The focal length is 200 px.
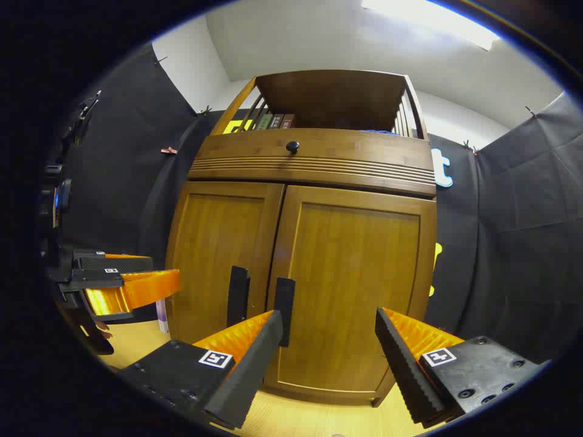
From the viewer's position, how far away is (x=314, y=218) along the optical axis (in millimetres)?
329

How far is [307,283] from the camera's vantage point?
0.995 feet

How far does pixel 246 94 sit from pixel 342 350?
92.9 centimetres

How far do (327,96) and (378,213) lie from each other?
2.187ft

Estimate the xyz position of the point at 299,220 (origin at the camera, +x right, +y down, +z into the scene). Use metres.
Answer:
(0.013, 0.003, 0.335)

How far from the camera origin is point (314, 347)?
26.8 centimetres

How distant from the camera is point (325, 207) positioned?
32.8 centimetres

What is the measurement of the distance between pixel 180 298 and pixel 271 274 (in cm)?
23.9

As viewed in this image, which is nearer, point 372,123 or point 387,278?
point 387,278

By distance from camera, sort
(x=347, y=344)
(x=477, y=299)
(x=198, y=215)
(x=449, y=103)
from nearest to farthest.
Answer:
(x=347, y=344)
(x=198, y=215)
(x=477, y=299)
(x=449, y=103)

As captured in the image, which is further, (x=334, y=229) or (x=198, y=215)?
(x=198, y=215)

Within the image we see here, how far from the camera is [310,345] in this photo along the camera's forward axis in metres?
0.271

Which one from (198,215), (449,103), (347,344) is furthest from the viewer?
(449,103)

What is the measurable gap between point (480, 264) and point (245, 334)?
1.162 metres

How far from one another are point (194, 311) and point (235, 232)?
0.223 meters

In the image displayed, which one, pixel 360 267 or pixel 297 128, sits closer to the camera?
pixel 360 267

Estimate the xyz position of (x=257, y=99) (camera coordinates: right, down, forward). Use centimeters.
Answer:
(-17.8, -59.6, 71.2)

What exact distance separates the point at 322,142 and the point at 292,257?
266 millimetres

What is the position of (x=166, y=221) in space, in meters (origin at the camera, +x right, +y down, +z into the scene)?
(-0.726, 0.012, 0.960)

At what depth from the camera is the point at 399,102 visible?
551mm

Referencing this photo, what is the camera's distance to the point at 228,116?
0.549m

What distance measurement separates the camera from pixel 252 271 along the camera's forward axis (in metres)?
0.332

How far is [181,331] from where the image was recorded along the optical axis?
13.27 inches
